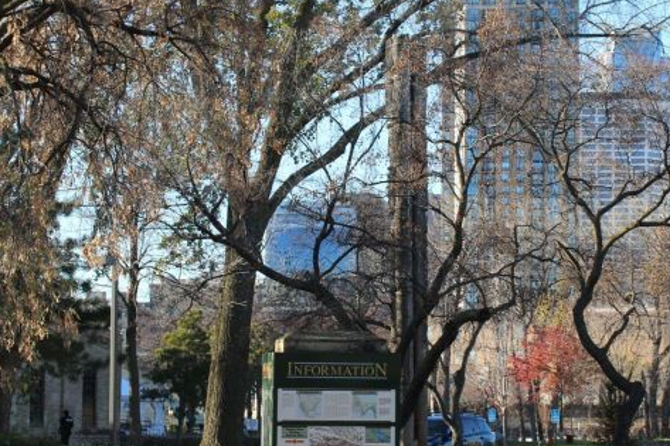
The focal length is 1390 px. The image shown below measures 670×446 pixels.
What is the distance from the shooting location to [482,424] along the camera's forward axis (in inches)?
2189

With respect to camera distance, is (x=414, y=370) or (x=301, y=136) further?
(x=414, y=370)

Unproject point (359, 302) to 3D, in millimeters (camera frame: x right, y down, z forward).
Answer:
(498, 1629, 28523)

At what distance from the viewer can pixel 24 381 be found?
3650 cm

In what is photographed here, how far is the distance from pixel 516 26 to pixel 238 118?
29.3 ft

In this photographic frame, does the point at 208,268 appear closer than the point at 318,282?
No

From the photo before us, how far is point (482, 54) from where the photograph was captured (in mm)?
22847

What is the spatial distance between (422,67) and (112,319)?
1432cm

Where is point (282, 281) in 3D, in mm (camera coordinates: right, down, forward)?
(-863, 964, 23128)

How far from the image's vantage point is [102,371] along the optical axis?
71.0 metres

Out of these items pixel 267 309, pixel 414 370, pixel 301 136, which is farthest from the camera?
pixel 267 309

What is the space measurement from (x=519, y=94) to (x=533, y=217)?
579cm

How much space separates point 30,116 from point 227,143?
2.52 metres

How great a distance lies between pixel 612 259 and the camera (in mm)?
38290

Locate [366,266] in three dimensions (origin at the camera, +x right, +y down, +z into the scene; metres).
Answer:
(0.63, 0.88, 27.74)

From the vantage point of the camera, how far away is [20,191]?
1438cm

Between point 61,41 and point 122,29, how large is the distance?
2.70ft

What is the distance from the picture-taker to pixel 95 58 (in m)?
14.4

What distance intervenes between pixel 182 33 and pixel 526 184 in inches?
487

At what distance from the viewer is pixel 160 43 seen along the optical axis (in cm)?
1518

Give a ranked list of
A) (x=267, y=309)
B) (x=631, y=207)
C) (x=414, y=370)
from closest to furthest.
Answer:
(x=414, y=370)
(x=631, y=207)
(x=267, y=309)

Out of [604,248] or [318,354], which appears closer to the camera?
[318,354]

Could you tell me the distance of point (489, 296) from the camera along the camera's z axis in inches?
1292
